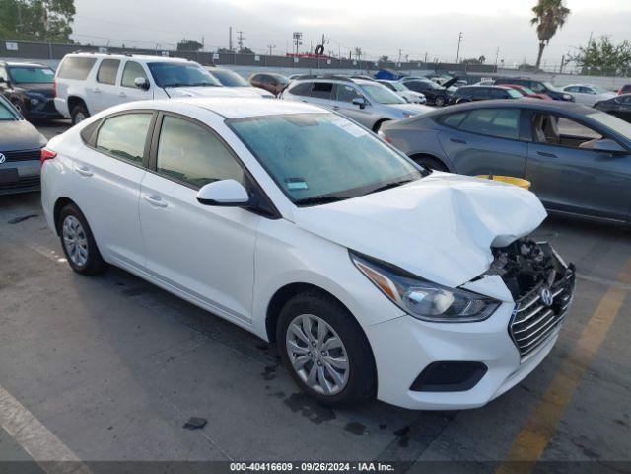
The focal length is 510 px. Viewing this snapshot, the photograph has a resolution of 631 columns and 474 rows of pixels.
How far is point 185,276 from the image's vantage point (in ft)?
11.5

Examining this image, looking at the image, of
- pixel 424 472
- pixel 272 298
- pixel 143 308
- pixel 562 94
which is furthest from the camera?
pixel 562 94

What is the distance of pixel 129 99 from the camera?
10.8 m

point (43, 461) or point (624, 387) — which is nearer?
point (43, 461)

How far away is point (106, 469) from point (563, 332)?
10.5ft

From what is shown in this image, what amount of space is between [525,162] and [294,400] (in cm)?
458

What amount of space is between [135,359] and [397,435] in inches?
70.3

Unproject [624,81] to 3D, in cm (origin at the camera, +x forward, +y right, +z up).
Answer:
(4347, 2655, 1334)

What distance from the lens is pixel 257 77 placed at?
22625mm

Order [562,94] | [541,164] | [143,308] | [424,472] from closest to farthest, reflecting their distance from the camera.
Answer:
[424,472] < [143,308] < [541,164] < [562,94]

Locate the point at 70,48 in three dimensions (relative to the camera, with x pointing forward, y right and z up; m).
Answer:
(26.72, -12.94, 9.92)

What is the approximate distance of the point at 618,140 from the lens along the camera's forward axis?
5.66 metres

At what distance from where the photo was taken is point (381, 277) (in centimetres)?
251

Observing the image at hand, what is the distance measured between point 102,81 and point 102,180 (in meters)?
8.50

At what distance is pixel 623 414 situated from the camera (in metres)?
2.89

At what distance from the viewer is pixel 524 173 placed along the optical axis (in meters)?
6.20

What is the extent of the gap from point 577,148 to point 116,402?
18.2ft

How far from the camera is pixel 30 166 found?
6.78 metres

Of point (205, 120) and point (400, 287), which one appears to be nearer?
point (400, 287)

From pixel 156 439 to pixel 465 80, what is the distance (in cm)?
4239

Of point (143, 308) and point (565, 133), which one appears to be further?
point (565, 133)

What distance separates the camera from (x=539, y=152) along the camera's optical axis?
20.1 ft

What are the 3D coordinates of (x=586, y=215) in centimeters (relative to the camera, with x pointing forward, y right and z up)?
(587, 314, 25)
